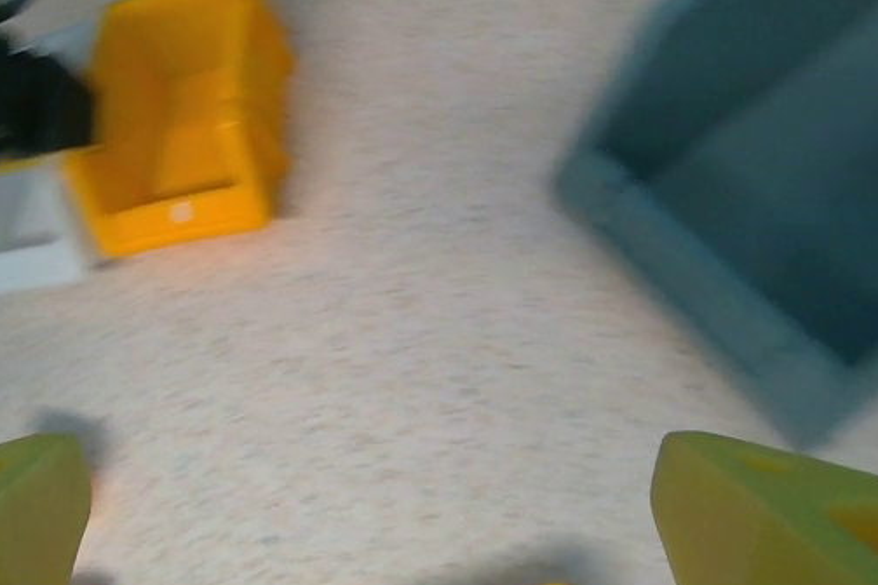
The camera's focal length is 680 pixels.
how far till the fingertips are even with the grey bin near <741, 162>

25.4 cm

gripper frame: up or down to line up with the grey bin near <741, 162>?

Down

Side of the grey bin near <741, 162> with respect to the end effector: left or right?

Right

